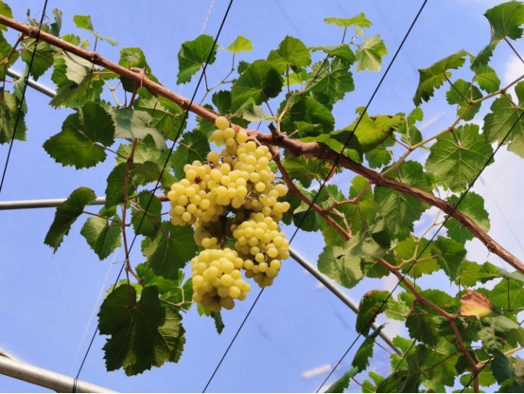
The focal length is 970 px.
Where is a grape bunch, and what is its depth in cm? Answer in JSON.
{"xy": [232, 218], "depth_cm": 135.7}
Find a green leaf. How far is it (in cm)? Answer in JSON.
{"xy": [131, 329], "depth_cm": 149.3}
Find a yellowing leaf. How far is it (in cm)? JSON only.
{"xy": [475, 305], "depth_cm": 156.3}
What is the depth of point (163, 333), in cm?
153.2
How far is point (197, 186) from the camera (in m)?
1.335
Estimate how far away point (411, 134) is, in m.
1.619
